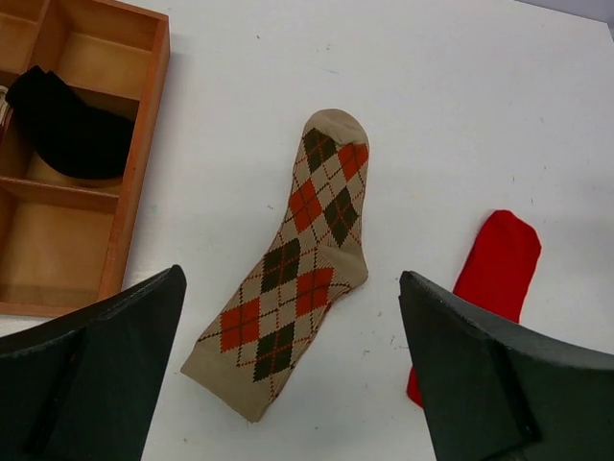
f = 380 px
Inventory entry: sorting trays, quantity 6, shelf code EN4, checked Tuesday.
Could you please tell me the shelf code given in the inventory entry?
EN4

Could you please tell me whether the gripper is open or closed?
The gripper is open.

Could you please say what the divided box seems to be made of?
It seems to be made of wood.

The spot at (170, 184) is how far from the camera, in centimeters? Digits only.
33.7

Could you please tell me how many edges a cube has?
Twelve edges

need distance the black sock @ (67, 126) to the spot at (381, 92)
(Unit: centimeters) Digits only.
32.3

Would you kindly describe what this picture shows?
A gripper is above a white surface with a tan argyle sock, a red piece of fabric, and a divided wooden box with a black fabric item in it.

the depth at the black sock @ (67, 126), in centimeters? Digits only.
28.5

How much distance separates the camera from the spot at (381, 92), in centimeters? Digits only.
43.9

